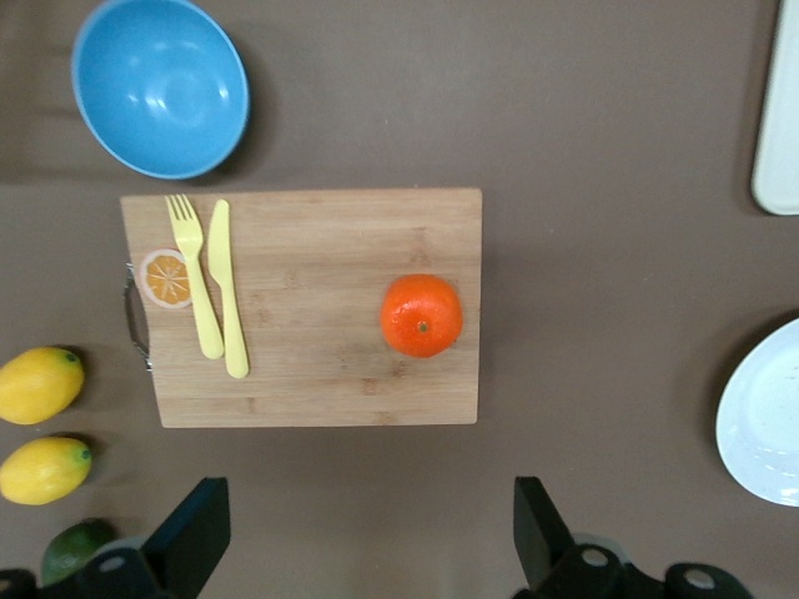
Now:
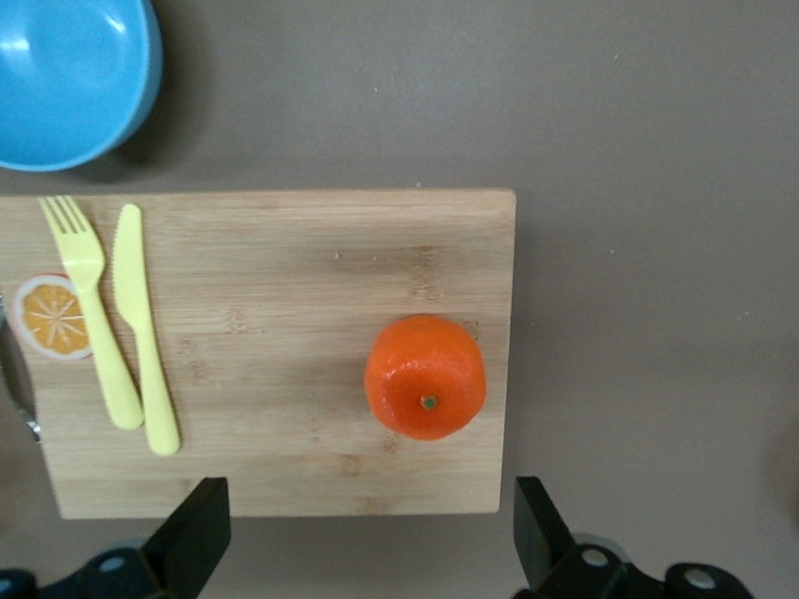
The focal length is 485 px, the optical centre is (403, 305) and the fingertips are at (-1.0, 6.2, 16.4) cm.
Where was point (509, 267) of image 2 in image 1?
[479, 241]
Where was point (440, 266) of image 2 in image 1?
[431, 241]
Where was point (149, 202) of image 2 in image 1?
[234, 198]
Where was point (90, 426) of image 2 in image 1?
[186, 357]
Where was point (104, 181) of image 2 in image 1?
[205, 185]
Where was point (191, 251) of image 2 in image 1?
[261, 231]
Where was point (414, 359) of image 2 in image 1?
[412, 299]
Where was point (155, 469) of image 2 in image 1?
[230, 390]
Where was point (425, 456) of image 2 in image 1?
[422, 379]
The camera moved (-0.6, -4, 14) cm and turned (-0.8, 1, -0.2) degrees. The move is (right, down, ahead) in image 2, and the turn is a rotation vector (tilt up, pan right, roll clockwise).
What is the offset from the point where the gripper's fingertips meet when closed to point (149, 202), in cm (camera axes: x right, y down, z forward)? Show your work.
Same point in image 1: (234, 198)
Lens distortion: small
Without the rotation = (234, 198) rotated by (0.8, -1, 0.2) degrees = (224, 190)
Disparity in x = 224 - 149 = 75 px
Pixels from centre = 224 - 403 = -179 px
Depth = (focal length * move right - pixels from centre * move ahead) / disparity = (485 * (-0.6) - (-179) * 14) / 75 = (-291 - (-2506)) / 75 = 2215 / 75 = 29.5 cm
Right of the camera ~ -15.6 cm
Down from the camera ~ -6.3 cm
From the fingertips = (right, down, depth) - fingertips = (-15.6, -6.3, 29.5) - (-1.0, 6.2, 16.4) = (-14.6, -12.5, 13.1) cm
Would the fingertips close on that exact spot? no
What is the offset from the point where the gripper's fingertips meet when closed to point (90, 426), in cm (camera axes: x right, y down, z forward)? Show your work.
Same point in image 1: (186, 357)
Lens distortion: small
Without the rotation = (186, 357) rotated by (0.8, -1, 0.2) degrees = (176, 350)
Disparity in x = 176 - 90 = 86 px
Pixels from centre = 176 - 403 = -227 px
Depth = (focal length * move right - pixels from centre * move ahead) / disparity = (485 * (-0.6) - (-227) * 14) / 86 = (-291 - (-3178)) / 86 = 2887 / 86 = 33.6 cm
Right of the camera ~ -21.9 cm
Down from the camera ~ 8.5 cm
From the fingertips = (right, down, depth) - fingertips = (-21.9, 8.5, 33.6) - (-1.0, 6.2, 16.4) = (-20.9, 2.3, 17.2) cm
Would the fingertips close on that exact spot? no
